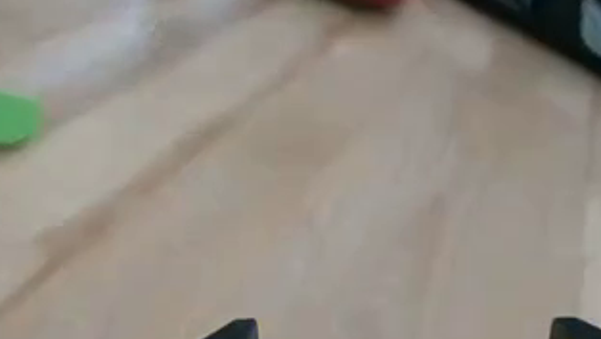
nearest pick (the spot at pixel (408, 71), the spot at pixel (251, 135)):
The spot at pixel (251, 135)
the spot at pixel (138, 301)–the spot at pixel (408, 71) distance:
10.8 inches
the spot at pixel (511, 144) z-depth:
15.5 inches
depth of the spot at pixel (198, 29):
14.4 inches
closer to viewer the spot at pixel (378, 315) vs the spot at pixel (368, 198):
The spot at pixel (378, 315)
